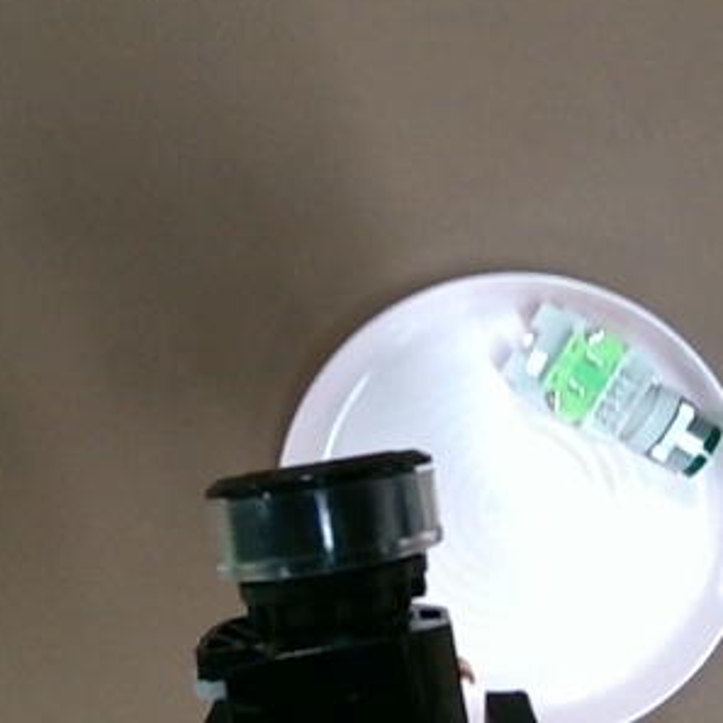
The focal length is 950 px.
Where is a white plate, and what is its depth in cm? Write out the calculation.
Pixel: (590, 568)
Edges: (413, 298), (687, 680)
Size in pixels = √((687 - 413)² + (680 - 298)²) = 470 px
Physical size ≈ 18.7 cm
Distance = focal length × physical size / size in pixels = 950 × 18.7 / 470 = 37.8 cm
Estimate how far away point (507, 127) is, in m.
0.378
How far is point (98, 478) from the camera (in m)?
0.388
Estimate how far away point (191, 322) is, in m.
0.384
